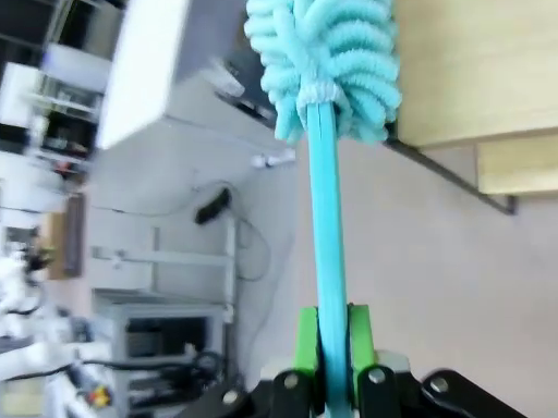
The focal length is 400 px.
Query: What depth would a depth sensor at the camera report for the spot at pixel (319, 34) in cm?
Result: About 13.4 cm.
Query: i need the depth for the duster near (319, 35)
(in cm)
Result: About 13.4 cm.
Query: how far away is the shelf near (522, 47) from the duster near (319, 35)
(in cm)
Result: About 13.6 cm.
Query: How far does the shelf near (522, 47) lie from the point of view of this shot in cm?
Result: About 18.3 cm.
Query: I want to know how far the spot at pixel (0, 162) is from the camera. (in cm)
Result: About 457.7 cm.
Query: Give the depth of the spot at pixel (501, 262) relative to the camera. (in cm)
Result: About 47.7 cm.
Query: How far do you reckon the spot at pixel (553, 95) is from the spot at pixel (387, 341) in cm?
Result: About 49.8 cm.
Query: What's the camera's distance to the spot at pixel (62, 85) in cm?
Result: About 436.5 cm.
